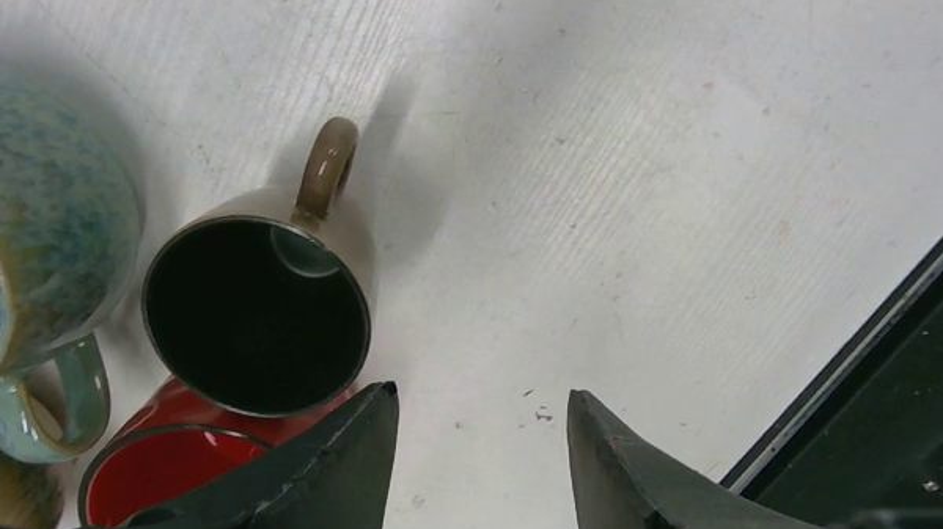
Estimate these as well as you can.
Q: Which way would you flick the teal mug at 71,220, right or left from the camera's view, to widen its gap to the tan mug at 256,295?
A: left
Q: Would the teal mug at 71,220 survive a crop that discards everything to the left of the gripper?
A: no
